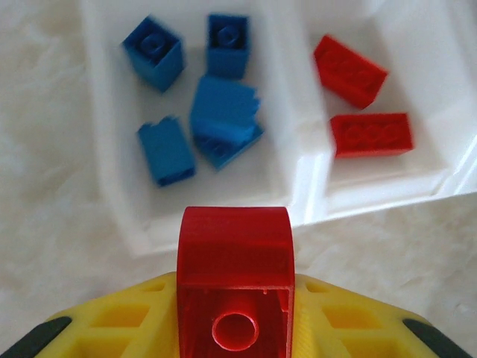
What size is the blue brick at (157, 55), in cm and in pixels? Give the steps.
Actual size ~ 4.5 cm
Edges: (130, 34), (179, 72)
Size in pixels = sqrt((179 - 130)**2 + (72 - 34)**2) = 62 px
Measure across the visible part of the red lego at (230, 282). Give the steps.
Actual size ~ 3.0 cm
Edges: (177, 282), (294, 282)
Size in pixels = 294 - 177 = 117 px
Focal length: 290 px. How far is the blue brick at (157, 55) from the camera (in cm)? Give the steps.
Depth = focal length * actual size / size in pixels = 290 * 4.5 / 62 = 21.0 cm
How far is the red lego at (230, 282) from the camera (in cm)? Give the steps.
Depth = focal length * actual size / size in pixels = 290 * 3.0 / 117 = 7.4 cm
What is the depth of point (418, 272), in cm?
24.3
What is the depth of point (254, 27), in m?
0.217
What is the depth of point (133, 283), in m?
0.222
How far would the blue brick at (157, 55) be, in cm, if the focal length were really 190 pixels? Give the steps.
Depth = focal length * actual size / size in pixels = 190 * 4.5 / 62 = 13.8 cm
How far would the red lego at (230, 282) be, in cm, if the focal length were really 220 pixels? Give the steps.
Depth = focal length * actual size / size in pixels = 220 * 3.0 / 117 = 5.6 cm
